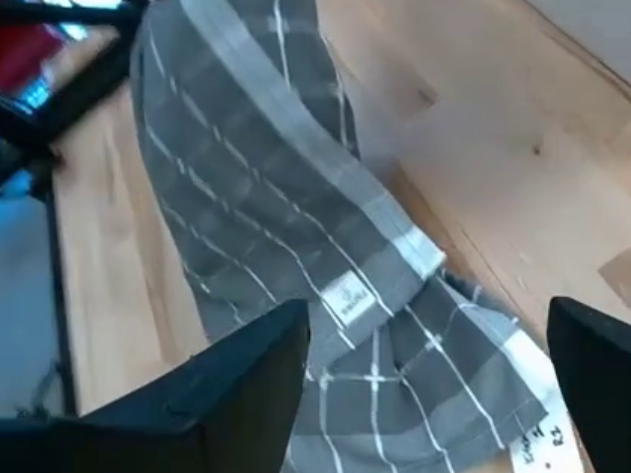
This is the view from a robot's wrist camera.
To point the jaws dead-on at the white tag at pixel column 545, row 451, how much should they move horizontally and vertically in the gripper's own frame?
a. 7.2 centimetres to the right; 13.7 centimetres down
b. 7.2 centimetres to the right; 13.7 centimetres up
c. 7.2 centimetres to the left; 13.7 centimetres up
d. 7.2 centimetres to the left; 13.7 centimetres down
a. 7.2 centimetres to the right; 13.7 centimetres down
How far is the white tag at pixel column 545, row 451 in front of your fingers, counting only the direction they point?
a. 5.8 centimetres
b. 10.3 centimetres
b. 10.3 centimetres
